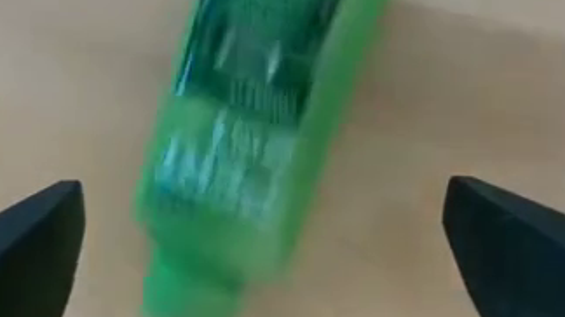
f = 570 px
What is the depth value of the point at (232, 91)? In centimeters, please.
roughly 10.7 cm

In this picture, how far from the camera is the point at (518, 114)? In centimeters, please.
roughly 13.1 cm

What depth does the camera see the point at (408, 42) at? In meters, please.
roughly 0.129 m

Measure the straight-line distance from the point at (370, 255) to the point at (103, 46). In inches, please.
roughly 3.2 in

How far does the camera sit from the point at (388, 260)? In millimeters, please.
roughly 142 mm

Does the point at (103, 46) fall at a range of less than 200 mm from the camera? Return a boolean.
true

